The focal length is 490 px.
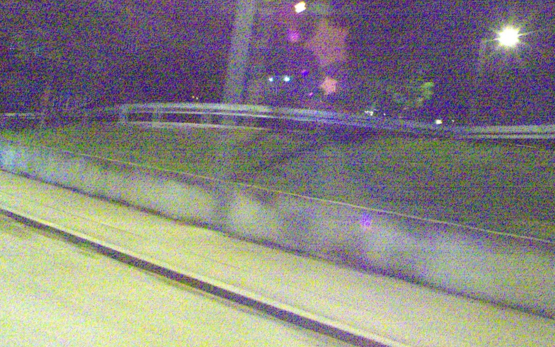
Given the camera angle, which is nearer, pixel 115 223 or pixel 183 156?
pixel 115 223

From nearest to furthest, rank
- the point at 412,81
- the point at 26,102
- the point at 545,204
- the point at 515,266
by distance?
the point at 515,266 < the point at 545,204 < the point at 412,81 < the point at 26,102

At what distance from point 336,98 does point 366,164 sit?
34543 millimetres

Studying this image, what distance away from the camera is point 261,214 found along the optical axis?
8.86m

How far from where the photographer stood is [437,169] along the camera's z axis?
9120 millimetres

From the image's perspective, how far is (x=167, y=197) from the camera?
10572 mm

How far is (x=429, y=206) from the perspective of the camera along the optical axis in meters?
7.50

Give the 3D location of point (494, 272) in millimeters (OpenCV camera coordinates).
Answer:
(2861, 1264, 6303)

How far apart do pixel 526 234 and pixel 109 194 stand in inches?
362

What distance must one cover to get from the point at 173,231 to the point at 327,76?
34.3m

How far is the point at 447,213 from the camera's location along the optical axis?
6.98 metres

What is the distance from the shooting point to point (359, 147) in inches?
445

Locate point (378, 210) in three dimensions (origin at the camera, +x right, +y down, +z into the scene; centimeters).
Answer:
(156, 54, 752)

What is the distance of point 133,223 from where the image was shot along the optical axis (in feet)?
31.1

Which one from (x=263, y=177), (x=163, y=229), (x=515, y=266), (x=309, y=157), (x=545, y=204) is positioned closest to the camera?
(x=515, y=266)

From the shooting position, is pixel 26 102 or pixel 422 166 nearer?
pixel 422 166

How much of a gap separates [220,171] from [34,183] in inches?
245

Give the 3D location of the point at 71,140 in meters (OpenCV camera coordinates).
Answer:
(-6.02, -0.94, 15.19)

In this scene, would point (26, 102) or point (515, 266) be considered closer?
point (515, 266)

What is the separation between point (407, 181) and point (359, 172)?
1061mm

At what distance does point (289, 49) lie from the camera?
12.8 metres

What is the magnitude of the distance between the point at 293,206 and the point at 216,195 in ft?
5.78

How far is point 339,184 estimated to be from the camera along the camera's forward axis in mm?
8767
